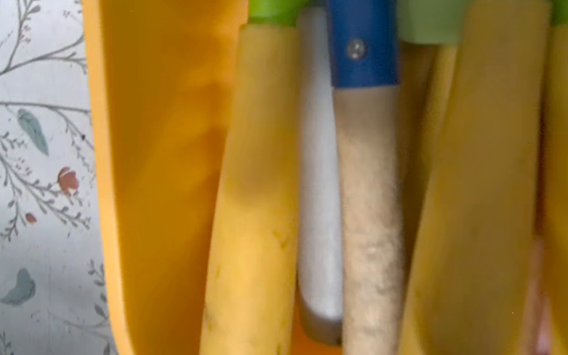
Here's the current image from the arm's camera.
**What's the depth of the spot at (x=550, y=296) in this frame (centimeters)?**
11

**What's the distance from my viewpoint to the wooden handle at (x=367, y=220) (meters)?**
0.13

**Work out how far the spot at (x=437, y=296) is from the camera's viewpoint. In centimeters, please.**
11

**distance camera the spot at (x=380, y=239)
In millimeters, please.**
128

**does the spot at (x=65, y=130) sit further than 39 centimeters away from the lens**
No

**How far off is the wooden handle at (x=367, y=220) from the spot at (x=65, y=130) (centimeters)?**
15

